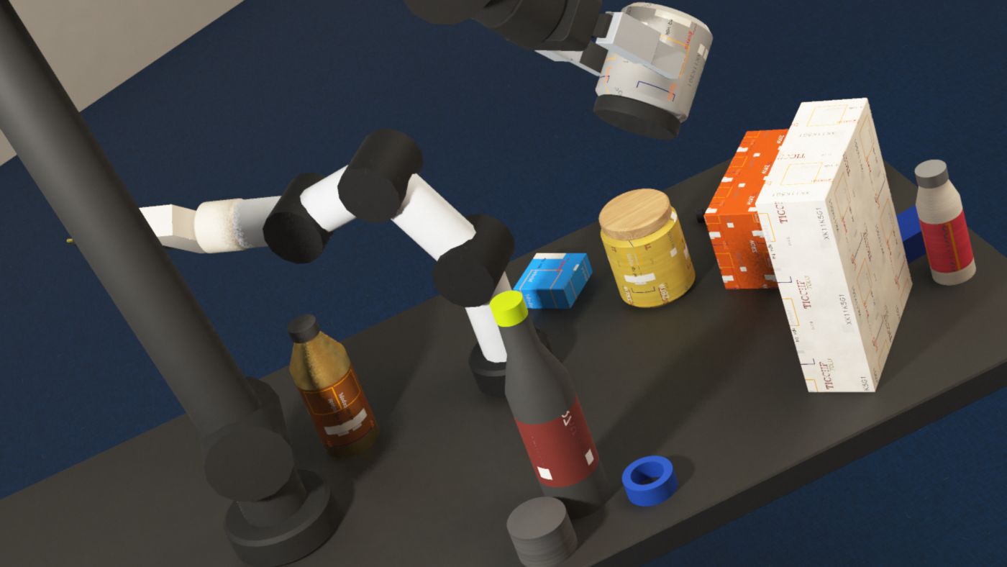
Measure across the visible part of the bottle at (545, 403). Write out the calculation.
Actual size: about 5.8 cm
Opposite edges: (514, 415), (575, 392)
Size in the image = sqrt((575 - 514)^2 + (415 - 392)^2) = 65 px
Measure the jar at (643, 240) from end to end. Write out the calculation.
Actual size: about 12.2 cm
Opposite edges: (627, 192), (665, 304)
Size in the image = sqrt((665 - 627)^2 + (304 - 192)^2) = 118 px
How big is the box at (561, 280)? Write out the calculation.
Actual size: about 7.3 cm
Opposite edges: (518, 280), (587, 280)
Size in the image = 587 - 518 = 69 px
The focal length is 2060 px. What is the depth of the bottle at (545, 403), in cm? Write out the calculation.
Depth = focal length * actual size / size in the image = 2060 * 5.8 / 65 = 183.8 cm
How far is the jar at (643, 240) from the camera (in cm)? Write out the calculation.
Depth = focal length * actual size / size in the image = 2060 * 12.2 / 118 = 213.0 cm
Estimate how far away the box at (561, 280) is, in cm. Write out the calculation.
Depth = focal length * actual size / size in the image = 2060 * 7.3 / 69 = 217.9 cm
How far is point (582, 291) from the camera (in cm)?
220.5
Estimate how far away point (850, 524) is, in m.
2.701
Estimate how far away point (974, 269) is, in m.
2.018
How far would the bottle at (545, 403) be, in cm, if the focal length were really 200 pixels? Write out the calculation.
Depth = focal length * actual size / size in the image = 200 * 5.8 / 65 = 17.8 cm
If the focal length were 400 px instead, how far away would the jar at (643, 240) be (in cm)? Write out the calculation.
Depth = focal length * actual size / size in the image = 400 * 12.2 / 118 = 41.4 cm
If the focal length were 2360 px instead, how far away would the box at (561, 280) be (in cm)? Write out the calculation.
Depth = focal length * actual size / size in the image = 2360 * 7.3 / 69 = 249.7 cm
